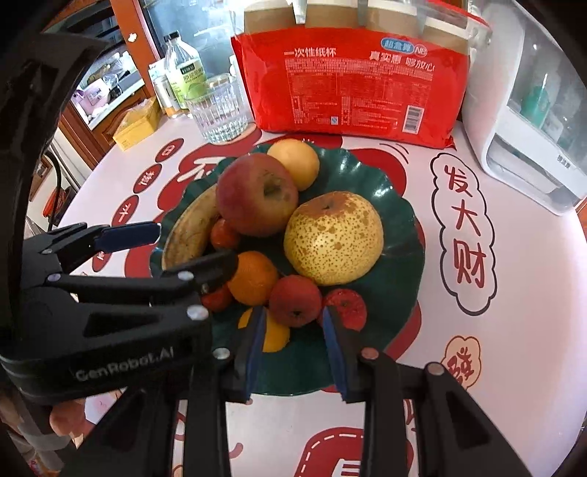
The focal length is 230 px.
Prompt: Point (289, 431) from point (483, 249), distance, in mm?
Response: 243 millimetres

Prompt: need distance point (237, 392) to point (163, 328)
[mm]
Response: 33 millimetres

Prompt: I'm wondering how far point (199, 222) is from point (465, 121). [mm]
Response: 395 millimetres

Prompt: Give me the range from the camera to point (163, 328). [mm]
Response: 57 millimetres

